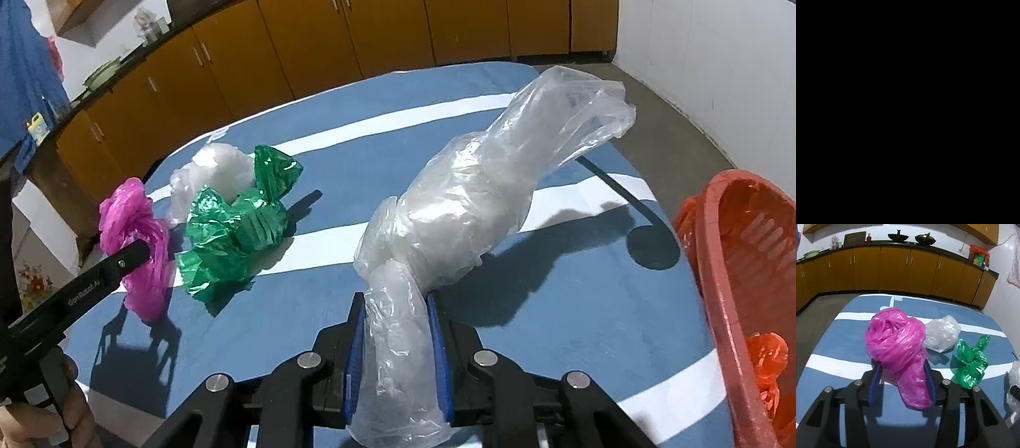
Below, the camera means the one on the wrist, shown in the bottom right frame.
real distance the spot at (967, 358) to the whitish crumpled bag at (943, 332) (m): 0.06
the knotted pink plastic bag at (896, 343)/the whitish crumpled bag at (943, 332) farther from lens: whitish crumpled bag
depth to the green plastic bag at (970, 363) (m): 0.13
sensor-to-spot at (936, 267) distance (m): 1.16
